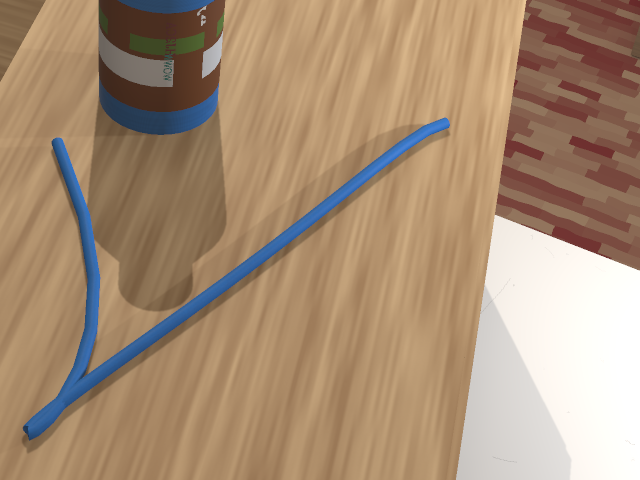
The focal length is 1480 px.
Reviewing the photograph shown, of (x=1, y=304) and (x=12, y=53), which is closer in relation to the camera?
(x=1, y=304)

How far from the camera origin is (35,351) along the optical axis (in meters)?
0.636

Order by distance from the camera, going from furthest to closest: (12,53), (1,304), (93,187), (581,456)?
(12,53), (581,456), (93,187), (1,304)

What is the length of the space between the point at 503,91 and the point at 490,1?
3.25 inches

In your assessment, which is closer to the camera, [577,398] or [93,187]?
[93,187]

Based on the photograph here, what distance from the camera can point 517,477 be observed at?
884mm

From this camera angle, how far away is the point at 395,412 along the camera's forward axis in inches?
24.92

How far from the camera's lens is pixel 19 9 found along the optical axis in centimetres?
95.9

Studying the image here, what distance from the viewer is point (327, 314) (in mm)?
669

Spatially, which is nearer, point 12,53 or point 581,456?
point 581,456

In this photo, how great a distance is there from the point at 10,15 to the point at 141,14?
0.299 m

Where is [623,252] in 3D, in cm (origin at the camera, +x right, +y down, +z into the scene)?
(40.1, 1.7, 195.6)

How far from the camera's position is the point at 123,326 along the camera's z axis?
0.651 metres

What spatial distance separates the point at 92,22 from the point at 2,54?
20.7cm

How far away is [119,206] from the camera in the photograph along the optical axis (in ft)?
2.311

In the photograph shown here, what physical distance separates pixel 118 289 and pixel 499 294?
0.387m

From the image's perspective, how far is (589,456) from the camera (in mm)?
901

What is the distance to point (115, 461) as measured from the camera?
0.600 metres

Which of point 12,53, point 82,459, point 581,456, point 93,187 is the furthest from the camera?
point 12,53

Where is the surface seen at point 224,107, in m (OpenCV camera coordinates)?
(-0.049, -0.068, 0.765)

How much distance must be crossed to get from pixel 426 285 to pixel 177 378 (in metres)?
0.129

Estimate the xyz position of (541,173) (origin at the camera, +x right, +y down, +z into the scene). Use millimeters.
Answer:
(307, -92, 2051)

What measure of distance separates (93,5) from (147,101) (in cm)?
11.2
